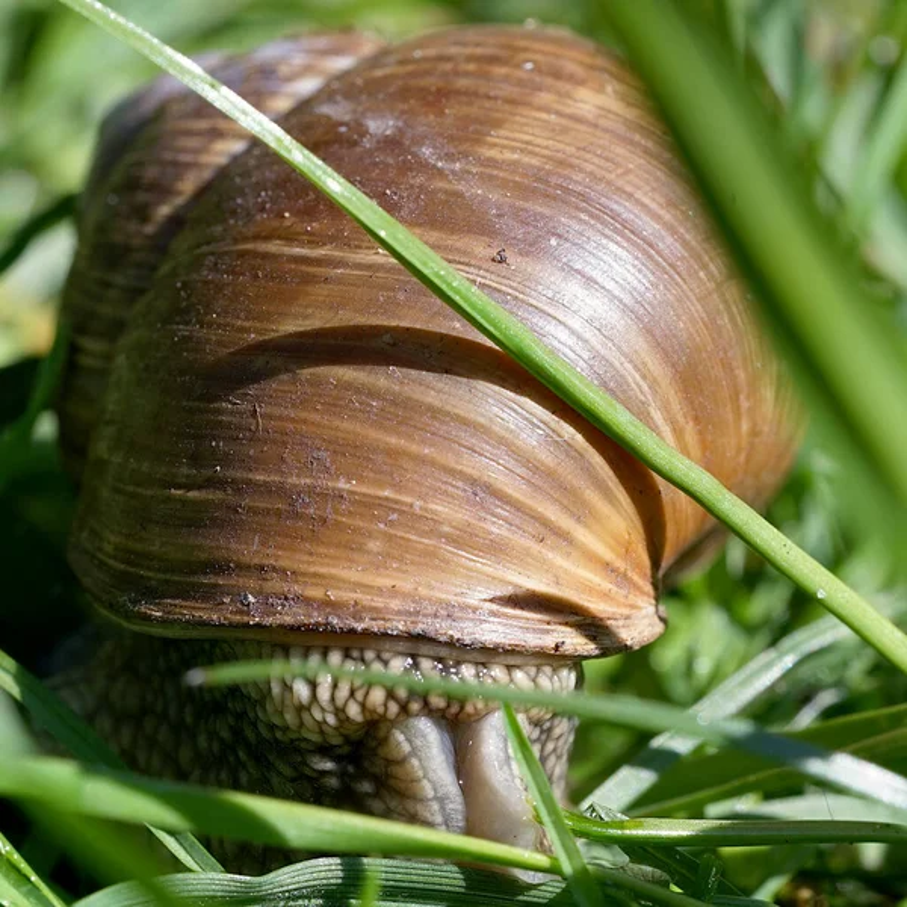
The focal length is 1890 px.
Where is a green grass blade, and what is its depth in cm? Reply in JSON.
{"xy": [733, 832], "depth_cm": 8.6}
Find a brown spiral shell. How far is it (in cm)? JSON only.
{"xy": [396, 396], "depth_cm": 9.3}
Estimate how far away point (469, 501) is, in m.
0.09
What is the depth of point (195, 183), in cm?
11.5
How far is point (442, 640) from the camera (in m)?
0.09
